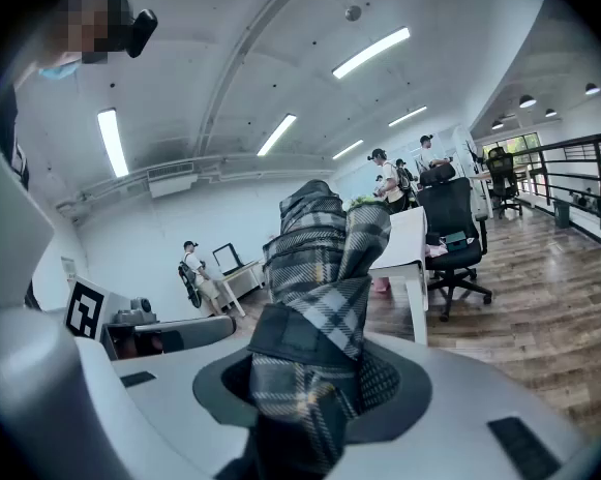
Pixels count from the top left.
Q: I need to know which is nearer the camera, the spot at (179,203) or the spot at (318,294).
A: The spot at (318,294)
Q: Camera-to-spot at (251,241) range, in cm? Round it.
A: About 301 centimetres
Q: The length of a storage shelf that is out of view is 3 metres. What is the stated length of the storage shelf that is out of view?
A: 3 metres.
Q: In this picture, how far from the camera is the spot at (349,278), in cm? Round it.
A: About 8 centimetres
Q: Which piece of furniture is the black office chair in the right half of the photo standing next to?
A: The black office chair is next to a white table.
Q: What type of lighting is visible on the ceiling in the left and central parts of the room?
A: Bright white linear ceiling lights.
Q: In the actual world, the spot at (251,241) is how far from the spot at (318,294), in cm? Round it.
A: About 309 centimetres
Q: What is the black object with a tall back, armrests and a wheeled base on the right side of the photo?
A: It is an office chair.
